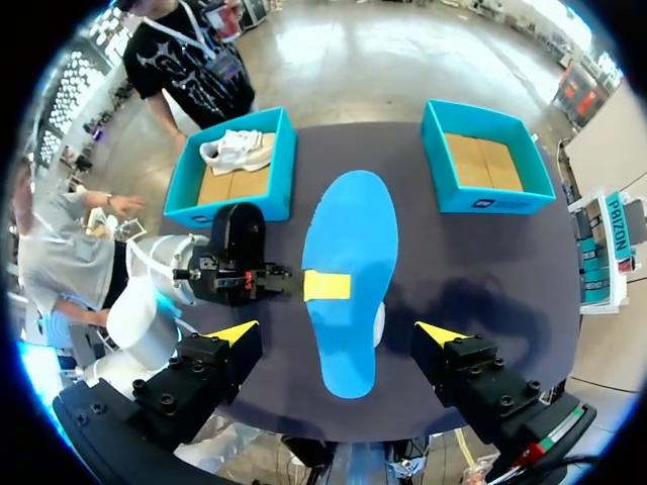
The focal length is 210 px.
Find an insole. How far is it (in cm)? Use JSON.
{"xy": [349, 233], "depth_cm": 19.6}
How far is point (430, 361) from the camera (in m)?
0.088
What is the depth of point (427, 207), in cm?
52.8
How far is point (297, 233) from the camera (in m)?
0.553
